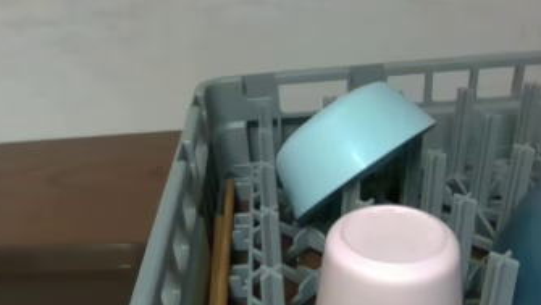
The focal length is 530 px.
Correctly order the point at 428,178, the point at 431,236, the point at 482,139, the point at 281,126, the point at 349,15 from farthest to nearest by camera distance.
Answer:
1. the point at 349,15
2. the point at 281,126
3. the point at 482,139
4. the point at 428,178
5. the point at 431,236

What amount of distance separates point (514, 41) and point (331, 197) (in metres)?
0.366

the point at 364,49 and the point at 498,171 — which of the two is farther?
the point at 364,49

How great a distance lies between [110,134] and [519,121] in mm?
442

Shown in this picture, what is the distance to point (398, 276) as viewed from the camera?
21.0cm

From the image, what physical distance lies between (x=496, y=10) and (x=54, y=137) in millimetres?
522

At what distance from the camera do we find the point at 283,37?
58.5cm

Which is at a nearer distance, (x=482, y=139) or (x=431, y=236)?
(x=431, y=236)

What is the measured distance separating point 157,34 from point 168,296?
1.277ft

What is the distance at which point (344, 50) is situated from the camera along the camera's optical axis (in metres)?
0.591

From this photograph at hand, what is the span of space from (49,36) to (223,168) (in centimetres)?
26.9

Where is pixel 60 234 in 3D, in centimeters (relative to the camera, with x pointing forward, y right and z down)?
(44.5, -18.4, 7.2)

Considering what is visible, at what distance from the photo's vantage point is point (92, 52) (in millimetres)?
592

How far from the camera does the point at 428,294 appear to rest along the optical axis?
0.211m

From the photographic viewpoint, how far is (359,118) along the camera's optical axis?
33.9 cm

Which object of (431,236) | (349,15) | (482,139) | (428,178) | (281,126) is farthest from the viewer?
(349,15)

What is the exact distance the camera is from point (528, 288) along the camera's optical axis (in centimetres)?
25.2

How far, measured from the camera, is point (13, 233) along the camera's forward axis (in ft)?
1.485

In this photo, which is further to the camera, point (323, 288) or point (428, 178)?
point (428, 178)

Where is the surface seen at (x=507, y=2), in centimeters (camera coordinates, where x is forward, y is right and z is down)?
(56.9, 24.5, -15.4)

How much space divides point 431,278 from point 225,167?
11.86 inches

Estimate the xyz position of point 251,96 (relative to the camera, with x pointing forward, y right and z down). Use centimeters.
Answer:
(48.1, -1.8, -5.0)

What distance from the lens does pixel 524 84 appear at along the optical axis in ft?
1.555
